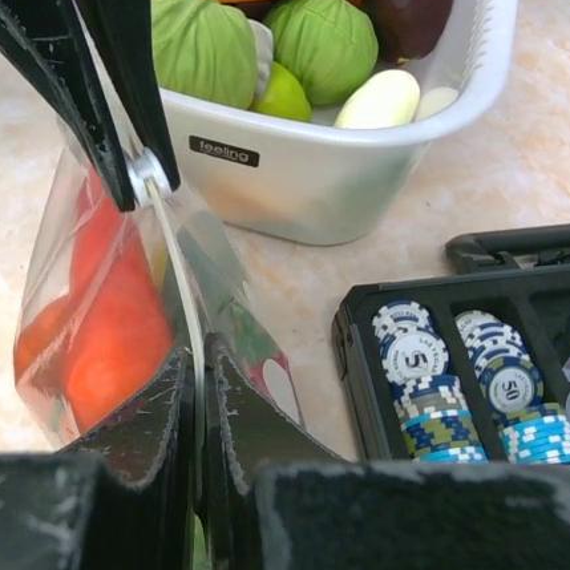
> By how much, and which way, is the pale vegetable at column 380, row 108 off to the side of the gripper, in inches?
5.1 in right
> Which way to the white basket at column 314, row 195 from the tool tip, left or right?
right
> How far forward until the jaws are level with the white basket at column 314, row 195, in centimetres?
19.2 cm
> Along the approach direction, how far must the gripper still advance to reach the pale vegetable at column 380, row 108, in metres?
0.299 m
